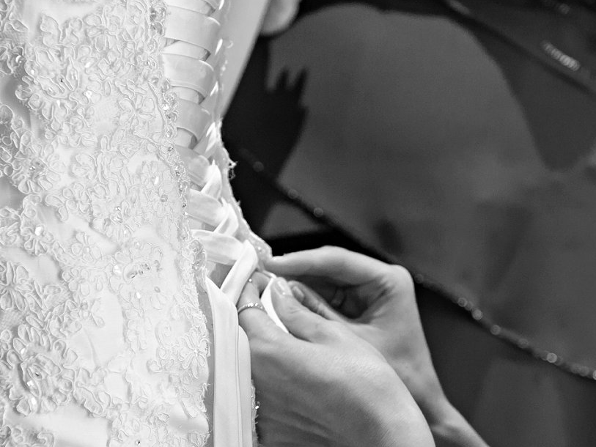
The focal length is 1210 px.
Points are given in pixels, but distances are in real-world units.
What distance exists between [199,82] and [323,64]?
2.25 feet

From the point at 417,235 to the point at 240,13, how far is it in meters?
0.37

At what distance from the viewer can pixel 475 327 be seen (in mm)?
1539

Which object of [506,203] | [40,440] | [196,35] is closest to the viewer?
[40,440]

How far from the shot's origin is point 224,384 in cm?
79

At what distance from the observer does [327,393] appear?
0.86 metres

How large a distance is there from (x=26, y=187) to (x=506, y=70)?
0.99 m

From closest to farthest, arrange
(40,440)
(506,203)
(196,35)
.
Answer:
(40,440) → (196,35) → (506,203)

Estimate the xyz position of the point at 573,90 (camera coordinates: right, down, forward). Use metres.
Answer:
(0.36, -0.17, 1.59)

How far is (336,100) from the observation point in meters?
1.56

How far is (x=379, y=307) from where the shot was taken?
108 centimetres

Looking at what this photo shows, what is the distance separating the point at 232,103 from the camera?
63.4 inches

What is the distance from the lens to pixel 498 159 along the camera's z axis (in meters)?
1.55

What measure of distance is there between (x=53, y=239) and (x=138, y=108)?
0.33 feet

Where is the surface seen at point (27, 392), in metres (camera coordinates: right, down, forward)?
(-0.15, 0.10, 0.69)

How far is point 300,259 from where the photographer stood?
103 centimetres

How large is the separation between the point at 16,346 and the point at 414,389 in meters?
0.47

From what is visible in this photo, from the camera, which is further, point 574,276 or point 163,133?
point 574,276

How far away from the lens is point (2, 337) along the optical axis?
692 millimetres

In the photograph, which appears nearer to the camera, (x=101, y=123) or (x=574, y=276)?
(x=101, y=123)

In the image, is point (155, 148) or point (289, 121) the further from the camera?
point (289, 121)

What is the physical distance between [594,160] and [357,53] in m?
0.34

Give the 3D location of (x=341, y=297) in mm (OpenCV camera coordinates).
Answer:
(40, 67, 1097)
